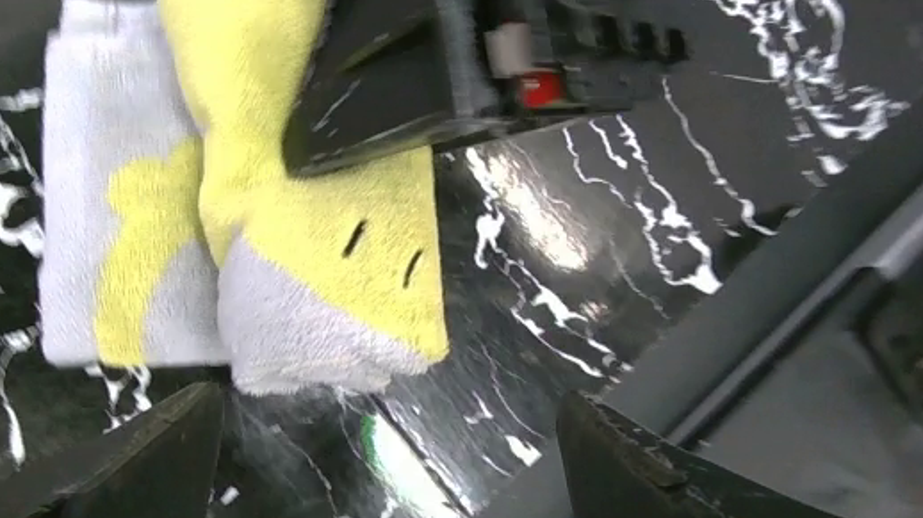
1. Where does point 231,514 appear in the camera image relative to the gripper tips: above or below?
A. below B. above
A
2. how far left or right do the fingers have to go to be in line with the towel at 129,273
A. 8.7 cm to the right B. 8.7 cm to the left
B
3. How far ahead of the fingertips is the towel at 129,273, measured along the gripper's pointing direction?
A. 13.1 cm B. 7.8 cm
B
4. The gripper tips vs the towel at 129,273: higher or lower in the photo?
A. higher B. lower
B
